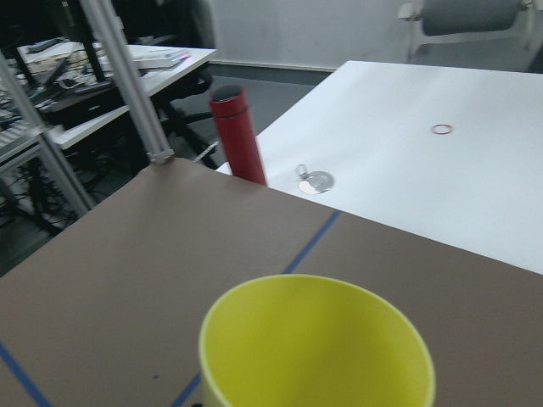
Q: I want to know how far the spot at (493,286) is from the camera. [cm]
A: ~42.1 cm.
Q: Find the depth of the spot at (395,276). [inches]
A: ~18.1 in.
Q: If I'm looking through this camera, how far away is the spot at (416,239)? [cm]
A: ~49.5 cm.
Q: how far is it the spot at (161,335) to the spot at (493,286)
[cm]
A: ~37.9 cm.
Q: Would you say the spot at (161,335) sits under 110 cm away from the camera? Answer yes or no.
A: Yes.
